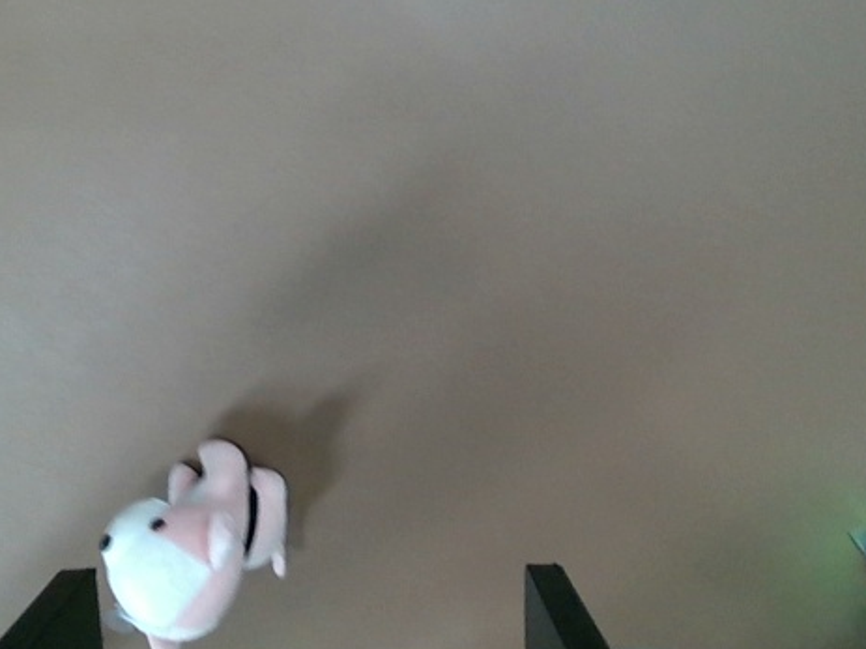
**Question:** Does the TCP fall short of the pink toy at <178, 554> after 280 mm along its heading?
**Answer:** Yes.

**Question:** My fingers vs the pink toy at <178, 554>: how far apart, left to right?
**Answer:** Left 123 mm.

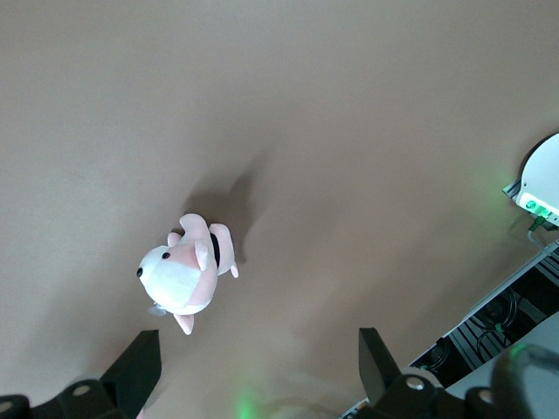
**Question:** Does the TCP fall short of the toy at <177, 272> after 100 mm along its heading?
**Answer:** Yes.

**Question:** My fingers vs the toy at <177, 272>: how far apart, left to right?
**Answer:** Left 129 mm.

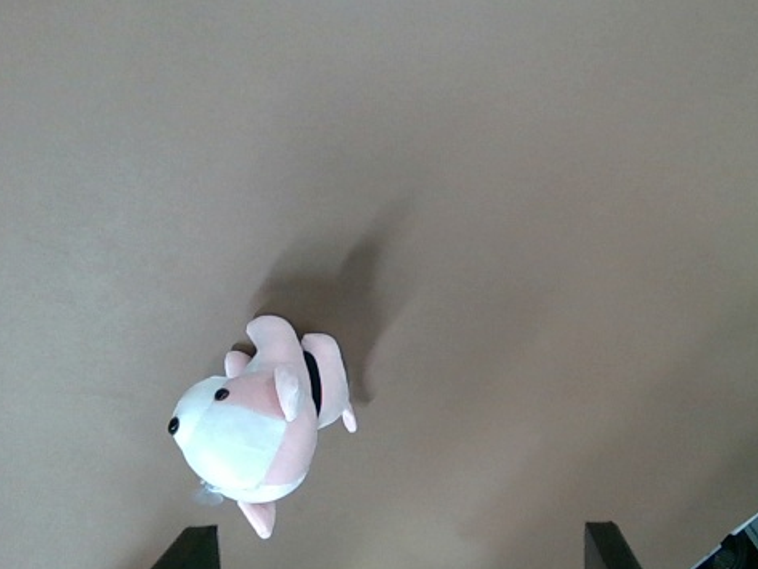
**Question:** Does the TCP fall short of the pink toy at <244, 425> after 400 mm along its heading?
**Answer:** No.

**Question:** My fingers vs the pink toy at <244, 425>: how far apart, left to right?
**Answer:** Left 134 mm.

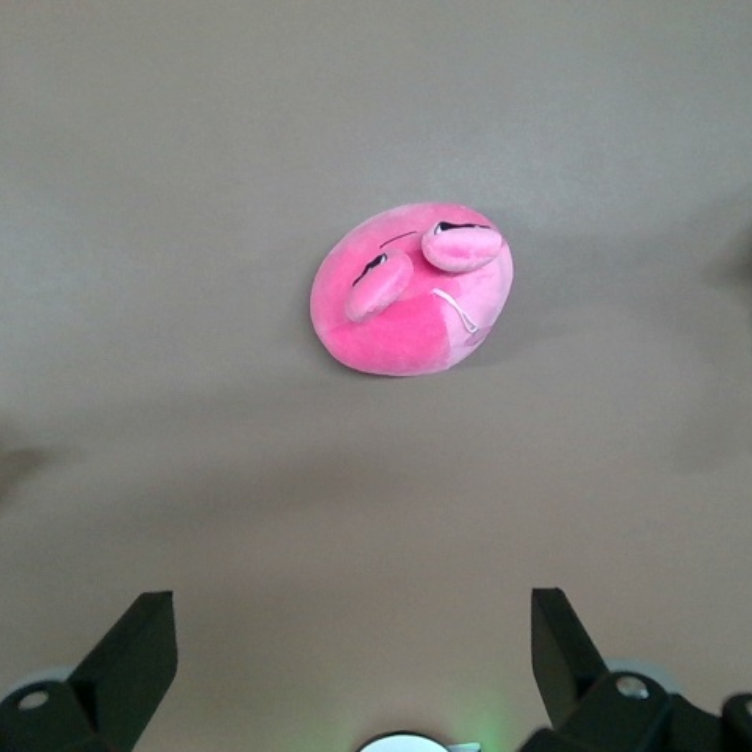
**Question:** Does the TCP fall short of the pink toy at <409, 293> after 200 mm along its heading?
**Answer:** Yes.

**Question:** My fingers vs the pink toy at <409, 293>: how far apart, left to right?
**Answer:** Right 27 mm.

